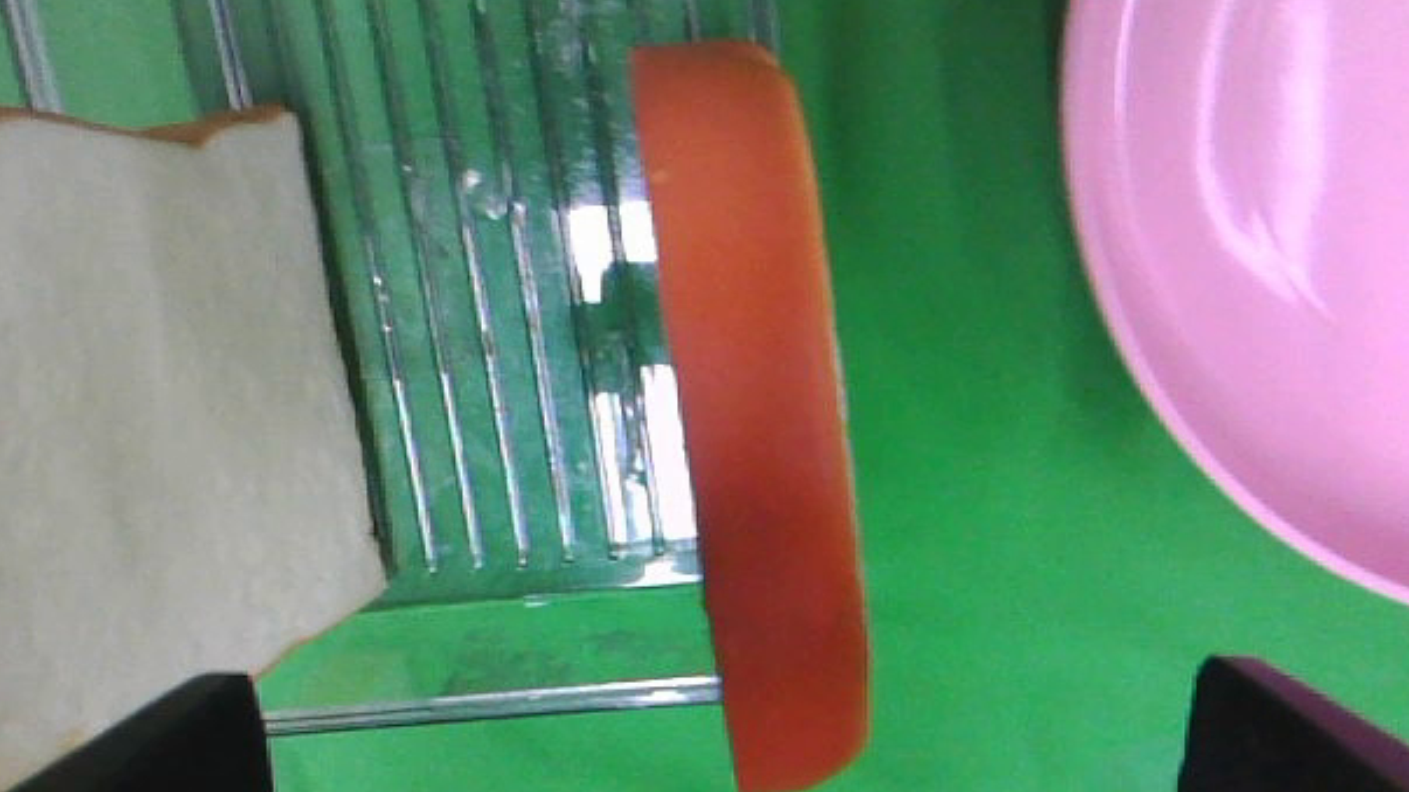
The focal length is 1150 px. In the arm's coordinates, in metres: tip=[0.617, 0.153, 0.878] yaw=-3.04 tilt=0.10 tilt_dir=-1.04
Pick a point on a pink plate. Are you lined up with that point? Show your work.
Pink plate: at (1272, 108)
Going straight down, the gripper lands at: (726, 689)
Gap right in the picture ≈ 0.104 m
Gap up in the picture ≈ 0.068 m
Picture right, in the arm's axes = (cos(yaw), sin(yaw)) = (cos(-3.04), sin(-3.04)) = (-0.995, -0.101)
Picture up, in the arm's axes = (-sin(yaw), cos(yaw)) = (0.101, -0.995)
Move = gap right × picture right + gap up × picture up = 0.104 × (-0.995, -0.101) + 0.068 × (0.101, -0.995) = (-0.097, -0.078) m
New position = tip + move = (0.617, 0.153) + (-0.097, -0.078) = (0.520, 0.075) m
Length of the move = √((-0.097)² + (-0.078)²) = 0.124 m
Lined up (within 0.02 m)? 0.124 ≥ 0.02, so no
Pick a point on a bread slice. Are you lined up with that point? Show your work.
Bread slice: at (176, 508)
Going straight down, the gripper lands at: (726, 689)
Gap right in the picture ≈ -0.097 m
Gap up in the picture ≈ -0.003 m
Picture right, in the arm's axes = (cos(yaw), sin(yaw)) = (cos(-3.04), sin(-3.04)) = (-0.995, -0.101)
Picture up, in the arm's axes = (-sin(yaw), cos(yaw)) = (0.101, -0.995)
Move = gap right × picture right + gap up × picture up = -0.097 × (-0.995, -0.101) + (-0.003) × (0.101, -0.995) = (0.096, 0.013) m
New position = tip + move = (0.617, 0.153) + (0.096, 0.013) = (0.713, 0.166) m
Length of the move = √(0.096² + 0.013²) = 0.097 m
Lined up (within 0.02 m)? 0.097 ≥ 0.02, so no
